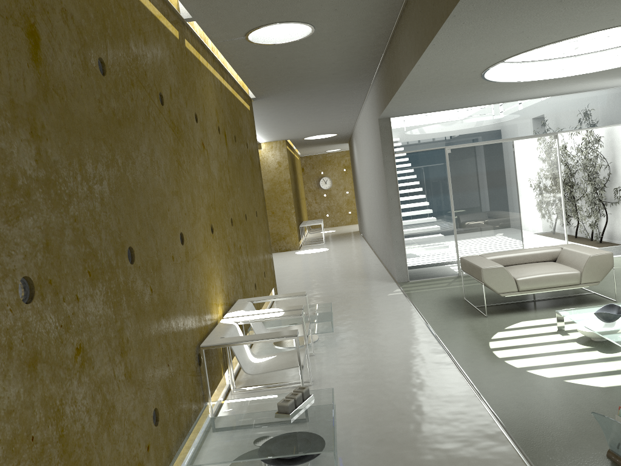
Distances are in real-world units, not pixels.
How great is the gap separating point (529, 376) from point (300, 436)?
2.16 m

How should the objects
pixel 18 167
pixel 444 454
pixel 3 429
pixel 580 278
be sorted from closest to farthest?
pixel 3 429, pixel 18 167, pixel 444 454, pixel 580 278

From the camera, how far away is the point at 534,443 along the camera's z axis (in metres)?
3.23

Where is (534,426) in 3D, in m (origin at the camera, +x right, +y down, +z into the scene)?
(1.44, 1.24, 3.45)

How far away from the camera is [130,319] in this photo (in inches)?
109

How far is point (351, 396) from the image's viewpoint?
170 inches

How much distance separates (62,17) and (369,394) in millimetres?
3351

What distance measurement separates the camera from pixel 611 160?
30.0 feet

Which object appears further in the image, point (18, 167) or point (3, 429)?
point (18, 167)

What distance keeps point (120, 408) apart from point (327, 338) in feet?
12.3

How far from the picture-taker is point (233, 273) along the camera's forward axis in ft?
18.3

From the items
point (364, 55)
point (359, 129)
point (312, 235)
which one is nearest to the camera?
point (364, 55)

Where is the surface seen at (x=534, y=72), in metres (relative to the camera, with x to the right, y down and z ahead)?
(2.80, -2.01, 6.73)

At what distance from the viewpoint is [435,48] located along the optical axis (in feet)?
14.4

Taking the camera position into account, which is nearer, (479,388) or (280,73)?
(479,388)

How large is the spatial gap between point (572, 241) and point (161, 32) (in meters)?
8.85

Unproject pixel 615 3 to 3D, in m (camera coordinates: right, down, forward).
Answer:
(2.13, -1.60, 3.76)

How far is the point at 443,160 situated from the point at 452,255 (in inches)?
61.2

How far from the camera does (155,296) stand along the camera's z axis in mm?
3181

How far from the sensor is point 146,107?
11.3 ft

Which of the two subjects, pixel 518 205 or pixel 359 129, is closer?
pixel 518 205

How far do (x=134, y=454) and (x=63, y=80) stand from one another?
1776 millimetres

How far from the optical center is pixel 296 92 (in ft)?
28.7
